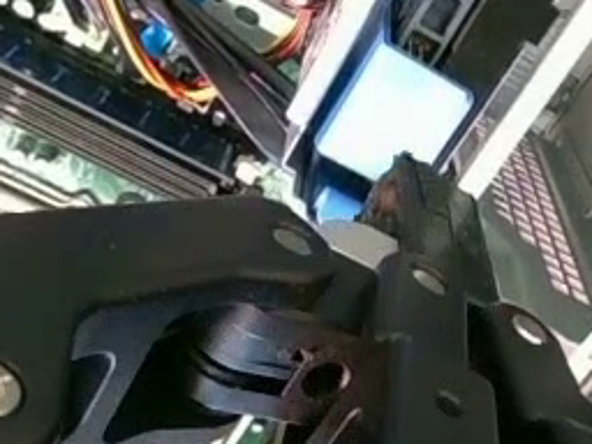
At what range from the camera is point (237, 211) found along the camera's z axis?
118 mm

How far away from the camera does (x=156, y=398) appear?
4.45 inches

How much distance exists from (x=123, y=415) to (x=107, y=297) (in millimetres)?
23

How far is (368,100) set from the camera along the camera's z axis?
0.183 m

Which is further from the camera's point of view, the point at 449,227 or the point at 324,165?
the point at 324,165

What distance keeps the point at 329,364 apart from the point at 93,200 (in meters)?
0.255

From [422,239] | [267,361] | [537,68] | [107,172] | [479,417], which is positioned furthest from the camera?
[107,172]

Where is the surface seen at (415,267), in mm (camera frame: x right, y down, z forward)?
(16, 6, 123)

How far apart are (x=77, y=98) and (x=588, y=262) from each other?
0.171m

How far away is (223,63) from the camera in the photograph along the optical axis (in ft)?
0.871

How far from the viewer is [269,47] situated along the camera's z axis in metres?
0.275

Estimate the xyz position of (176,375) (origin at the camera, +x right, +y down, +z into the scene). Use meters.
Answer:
(-0.015, 0.019, 0.114)

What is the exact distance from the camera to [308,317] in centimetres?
11.6

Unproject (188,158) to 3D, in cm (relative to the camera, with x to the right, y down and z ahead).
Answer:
(-3.6, -2.1, 31.2)

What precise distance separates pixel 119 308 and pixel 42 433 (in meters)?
0.021

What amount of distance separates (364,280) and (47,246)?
0.146 ft

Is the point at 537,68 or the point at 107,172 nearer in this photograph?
the point at 537,68

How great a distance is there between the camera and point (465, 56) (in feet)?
0.593

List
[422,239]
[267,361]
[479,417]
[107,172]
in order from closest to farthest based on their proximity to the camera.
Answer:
[479,417] < [267,361] < [422,239] < [107,172]

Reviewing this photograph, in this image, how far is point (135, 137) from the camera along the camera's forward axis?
1.060 feet

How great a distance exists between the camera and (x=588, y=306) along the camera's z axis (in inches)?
8.71

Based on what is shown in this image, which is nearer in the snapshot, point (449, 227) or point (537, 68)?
point (449, 227)

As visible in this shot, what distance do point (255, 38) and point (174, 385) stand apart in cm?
18.3
